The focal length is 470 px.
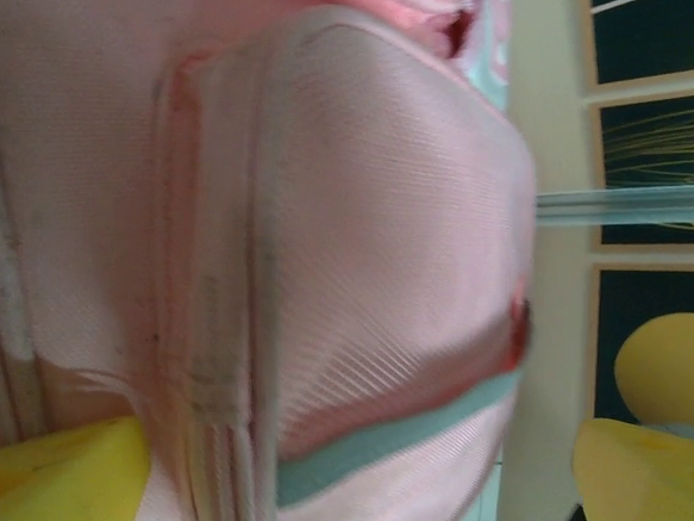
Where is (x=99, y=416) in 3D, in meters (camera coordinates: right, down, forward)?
(-0.050, 0.031, 0.094)

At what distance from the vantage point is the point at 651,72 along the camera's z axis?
50.2 centimetres

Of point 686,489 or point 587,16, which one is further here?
point 587,16

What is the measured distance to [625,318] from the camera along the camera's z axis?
2.294 ft

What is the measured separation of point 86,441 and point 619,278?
796 millimetres

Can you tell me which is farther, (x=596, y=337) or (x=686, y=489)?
(x=596, y=337)

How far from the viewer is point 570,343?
721 mm

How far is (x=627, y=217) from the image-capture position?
0.734 meters

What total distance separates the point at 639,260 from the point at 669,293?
2.54 inches

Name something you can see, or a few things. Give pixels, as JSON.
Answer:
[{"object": "pale teal band", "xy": [391, 439]}]

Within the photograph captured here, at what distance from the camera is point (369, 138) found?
108 mm

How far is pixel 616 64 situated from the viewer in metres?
0.503

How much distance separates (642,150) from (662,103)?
0.101 m

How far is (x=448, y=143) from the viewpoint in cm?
13.0

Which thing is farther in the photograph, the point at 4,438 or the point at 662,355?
the point at 662,355

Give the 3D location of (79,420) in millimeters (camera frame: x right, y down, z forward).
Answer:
(-53, 31, 92)

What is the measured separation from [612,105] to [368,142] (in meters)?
0.575

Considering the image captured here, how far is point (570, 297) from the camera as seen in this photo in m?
0.745
